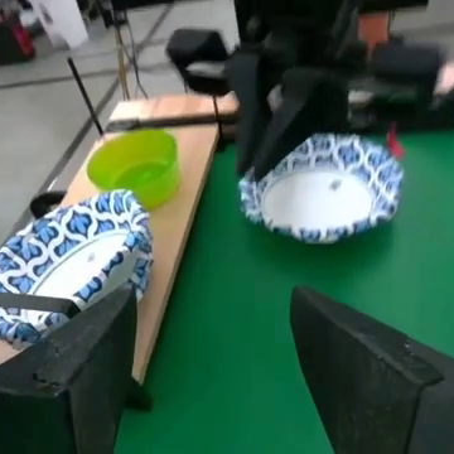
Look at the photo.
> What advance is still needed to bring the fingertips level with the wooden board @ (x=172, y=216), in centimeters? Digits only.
37.7
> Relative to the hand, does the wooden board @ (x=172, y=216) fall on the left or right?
left
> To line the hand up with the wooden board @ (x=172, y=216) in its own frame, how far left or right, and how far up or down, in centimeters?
1.8 to the left, 9.7 down
